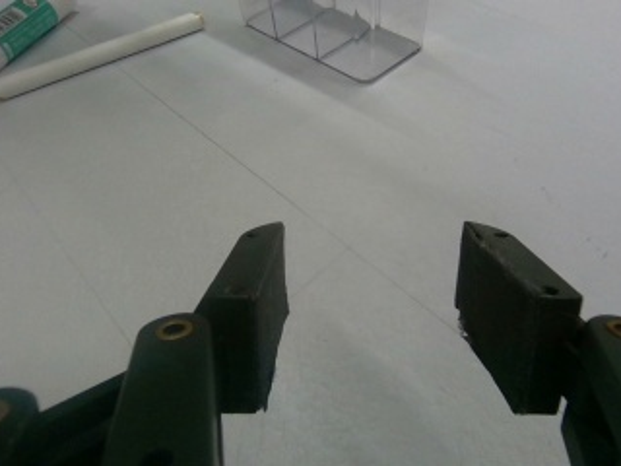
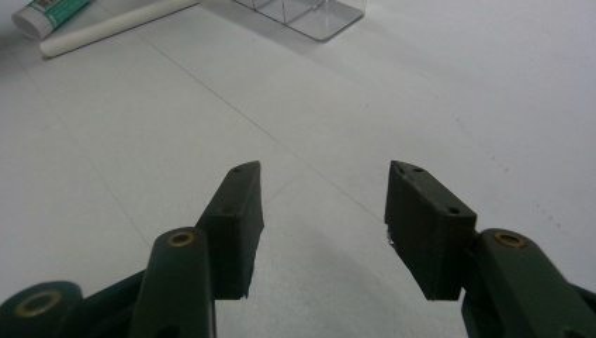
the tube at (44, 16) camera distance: 0.28 m
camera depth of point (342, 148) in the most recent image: 0.18 m
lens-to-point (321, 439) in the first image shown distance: 0.14 m
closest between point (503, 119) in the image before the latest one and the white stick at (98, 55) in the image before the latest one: point (503, 119) in the image before the latest one
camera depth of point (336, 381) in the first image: 0.15 m
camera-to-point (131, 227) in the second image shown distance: 0.16 m
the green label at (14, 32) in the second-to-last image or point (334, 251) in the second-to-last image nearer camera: point (334, 251) in the second-to-last image
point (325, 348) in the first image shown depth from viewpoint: 0.16 m
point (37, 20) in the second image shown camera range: 0.27 m
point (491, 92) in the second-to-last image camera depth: 0.24 m
